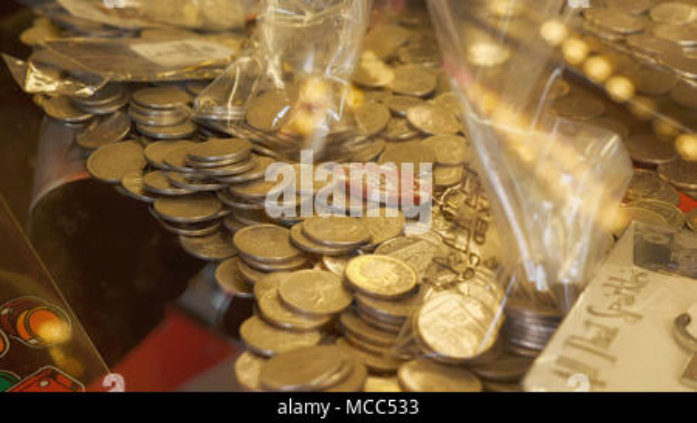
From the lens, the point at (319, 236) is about 33.6 centimetres away.
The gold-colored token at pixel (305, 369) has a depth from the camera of 29.2 centimetres.
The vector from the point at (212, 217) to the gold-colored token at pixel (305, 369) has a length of 8.4 centimetres.
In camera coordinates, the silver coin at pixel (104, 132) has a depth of 40.6 centimetres.
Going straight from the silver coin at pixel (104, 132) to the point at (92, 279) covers 6.9 centimetres.
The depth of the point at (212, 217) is 35.8 centimetres.
